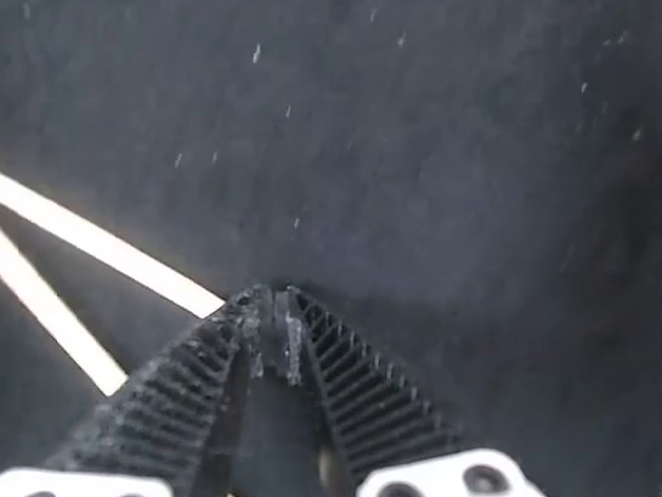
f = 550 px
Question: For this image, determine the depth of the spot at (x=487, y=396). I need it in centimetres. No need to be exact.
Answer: Approx. 14 centimetres

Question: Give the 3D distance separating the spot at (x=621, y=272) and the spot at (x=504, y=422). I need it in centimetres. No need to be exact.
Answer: Approx. 5 centimetres

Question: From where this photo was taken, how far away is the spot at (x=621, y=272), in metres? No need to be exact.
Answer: Approx. 0.13 metres

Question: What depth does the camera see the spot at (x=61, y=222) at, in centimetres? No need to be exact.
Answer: Approx. 12 centimetres

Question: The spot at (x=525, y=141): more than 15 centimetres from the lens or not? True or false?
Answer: False

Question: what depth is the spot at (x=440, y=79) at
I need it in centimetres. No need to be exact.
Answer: Approx. 11 centimetres

